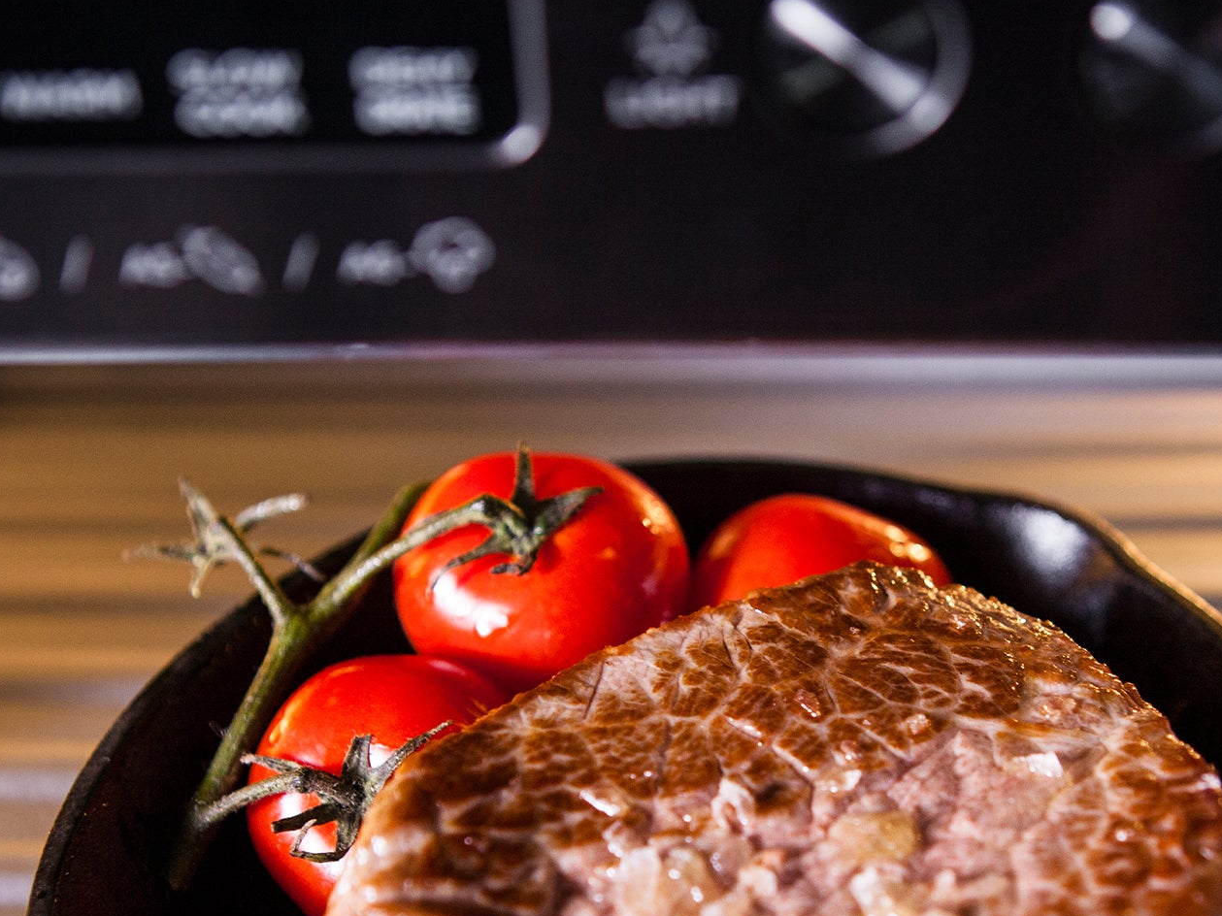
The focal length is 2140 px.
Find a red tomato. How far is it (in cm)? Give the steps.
Pixel: (560, 579)
Edges: (399, 605), (681, 539)
Apparent span = sqrt((681 - 399)^2 + (605 - 539)^2) = 290 px
Physical span: about 3.9 cm
Depth = focal length * physical span / apparent span = 2140 * 3.9 / 290 = 28.8 cm
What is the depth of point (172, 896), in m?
0.269
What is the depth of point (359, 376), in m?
0.379
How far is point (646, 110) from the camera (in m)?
0.303
